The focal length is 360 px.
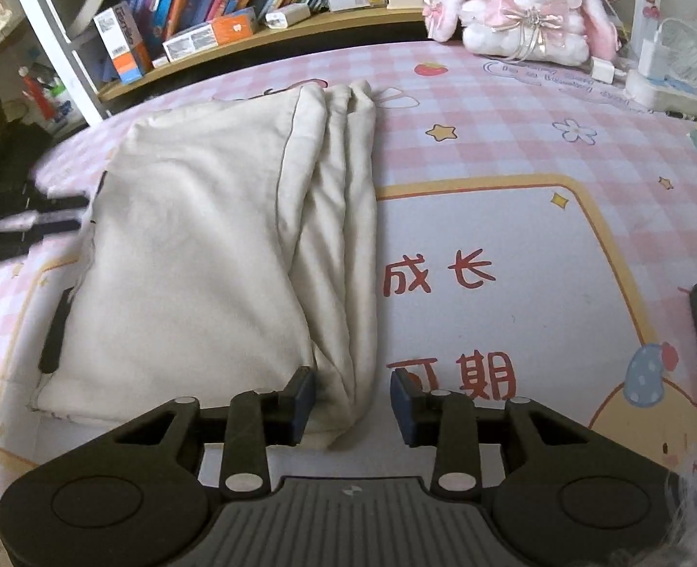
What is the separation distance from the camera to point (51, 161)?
1.542ft

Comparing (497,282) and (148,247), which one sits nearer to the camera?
(497,282)

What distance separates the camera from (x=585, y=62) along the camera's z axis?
306mm

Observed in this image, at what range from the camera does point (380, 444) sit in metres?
0.15

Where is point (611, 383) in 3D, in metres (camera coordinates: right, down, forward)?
(0.134, 0.050, 0.144)

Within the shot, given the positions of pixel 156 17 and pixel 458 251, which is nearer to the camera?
pixel 458 251

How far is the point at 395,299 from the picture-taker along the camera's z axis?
0.19 metres

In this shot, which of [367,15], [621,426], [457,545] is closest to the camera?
[457,545]

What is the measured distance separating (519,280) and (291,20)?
0.48m

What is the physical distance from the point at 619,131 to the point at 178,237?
383mm

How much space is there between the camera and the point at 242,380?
16.4 centimetres

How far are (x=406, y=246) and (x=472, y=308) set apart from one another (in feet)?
0.18

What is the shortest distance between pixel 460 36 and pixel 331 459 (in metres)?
0.48

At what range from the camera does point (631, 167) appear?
22.3 cm

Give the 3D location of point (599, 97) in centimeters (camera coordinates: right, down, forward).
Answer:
(27.1, -20.3, 28.5)

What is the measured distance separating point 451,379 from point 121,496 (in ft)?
0.48

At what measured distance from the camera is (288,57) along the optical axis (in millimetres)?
458

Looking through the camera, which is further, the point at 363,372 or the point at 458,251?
the point at 458,251

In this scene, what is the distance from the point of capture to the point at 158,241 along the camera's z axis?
0.22 meters

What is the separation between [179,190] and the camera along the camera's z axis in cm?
24.5

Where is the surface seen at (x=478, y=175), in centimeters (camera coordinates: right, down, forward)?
(9.1, -7.7, 23.7)

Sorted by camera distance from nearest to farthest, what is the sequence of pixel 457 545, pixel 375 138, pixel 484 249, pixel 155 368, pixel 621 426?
pixel 457 545 → pixel 621 426 → pixel 155 368 → pixel 484 249 → pixel 375 138

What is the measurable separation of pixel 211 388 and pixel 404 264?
12.3 cm
